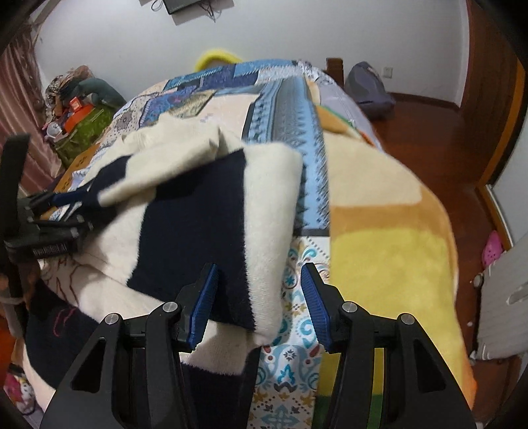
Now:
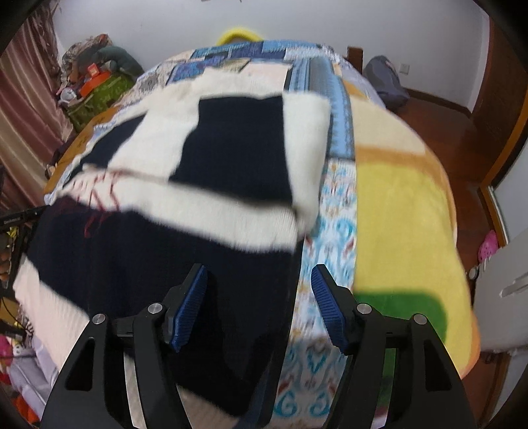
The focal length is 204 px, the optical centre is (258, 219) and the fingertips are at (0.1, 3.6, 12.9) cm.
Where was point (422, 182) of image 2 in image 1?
[417, 241]
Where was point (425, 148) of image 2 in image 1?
[421, 188]
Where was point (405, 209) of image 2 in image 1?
[391, 289]
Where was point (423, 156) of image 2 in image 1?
[418, 202]
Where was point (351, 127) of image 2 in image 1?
[324, 181]
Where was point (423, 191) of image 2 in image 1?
[417, 255]
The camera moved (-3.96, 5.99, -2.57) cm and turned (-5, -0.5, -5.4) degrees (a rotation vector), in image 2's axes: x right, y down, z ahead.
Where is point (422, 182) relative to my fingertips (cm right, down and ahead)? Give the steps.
In image 1: (417, 241)
Lens distortion: too large to triangulate
Estimated depth ≈ 16.1 cm
Right of the camera ≈ 17.5 cm
Down from the camera ≈ -4.0 cm
From the fingertips = (right, down, depth) - fingertips = (17.5, -4.0, 16.1) - (0.1, 3.6, 12.9) = (17.4, -7.6, 3.2) cm
Would closing now pinch that exact spot? no
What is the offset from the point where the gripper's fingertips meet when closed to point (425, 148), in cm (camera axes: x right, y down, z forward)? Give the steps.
In image 1: (421, 188)
Lens distortion: too large to triangulate
Estimated depth ≈ 18.0 cm
Right of the camera ≈ 21.2 cm
Down from the camera ≈ -9.0 cm
From the fingertips = (right, down, depth) - fingertips = (21.2, -9.0, 18.0) - (0.1, 3.6, 12.9) = (21.1, -12.6, 5.1) cm
Would closing now pinch that exact spot? no
